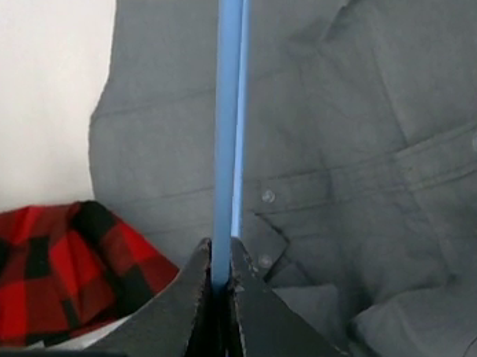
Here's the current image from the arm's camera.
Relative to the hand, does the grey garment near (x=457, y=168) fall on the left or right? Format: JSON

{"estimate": "right"}

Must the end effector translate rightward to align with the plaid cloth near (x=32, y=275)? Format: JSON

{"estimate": false}

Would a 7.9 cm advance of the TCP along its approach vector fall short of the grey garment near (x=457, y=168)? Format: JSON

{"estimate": true}

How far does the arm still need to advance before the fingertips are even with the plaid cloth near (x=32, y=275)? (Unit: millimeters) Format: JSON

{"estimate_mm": 119}

